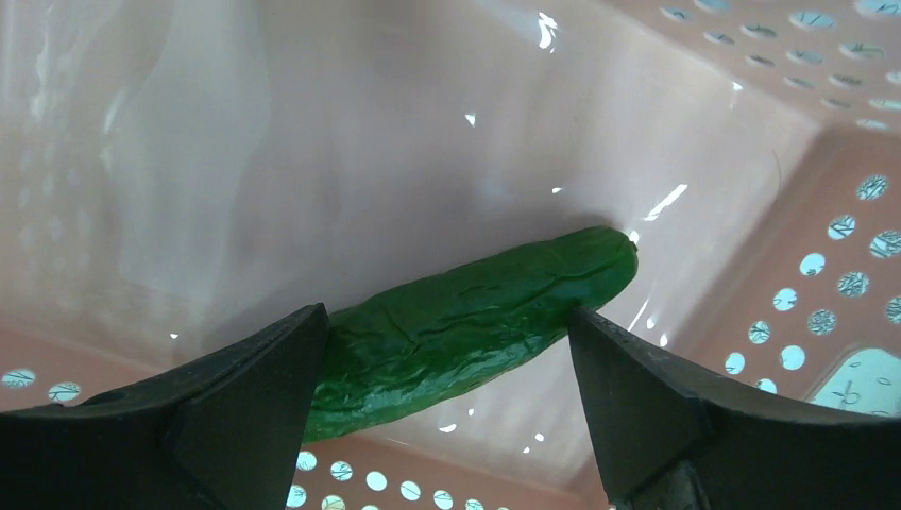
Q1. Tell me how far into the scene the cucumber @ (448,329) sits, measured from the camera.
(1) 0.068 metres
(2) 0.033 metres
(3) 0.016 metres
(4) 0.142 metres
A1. 4

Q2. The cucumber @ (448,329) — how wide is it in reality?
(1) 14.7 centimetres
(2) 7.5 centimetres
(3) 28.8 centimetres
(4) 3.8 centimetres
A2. 4

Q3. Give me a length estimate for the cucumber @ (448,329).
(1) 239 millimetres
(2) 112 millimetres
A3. 2

